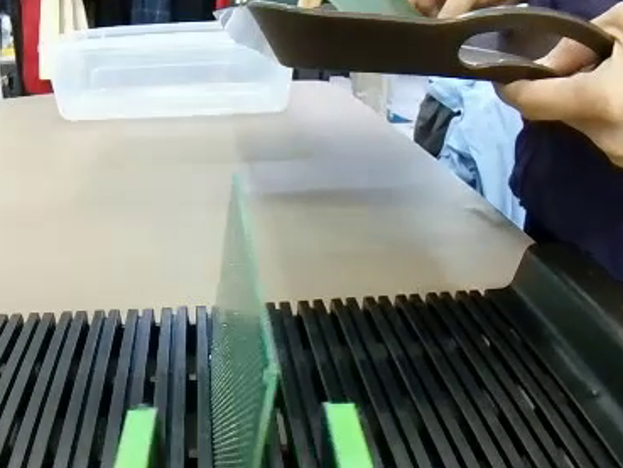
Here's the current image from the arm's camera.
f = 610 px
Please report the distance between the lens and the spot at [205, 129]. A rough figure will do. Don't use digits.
sixty-eight centimetres

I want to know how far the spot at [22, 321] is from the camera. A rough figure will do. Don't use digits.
twenty-seven centimetres

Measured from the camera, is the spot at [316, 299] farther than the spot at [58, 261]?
no

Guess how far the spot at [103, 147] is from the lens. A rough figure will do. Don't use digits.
sixty centimetres

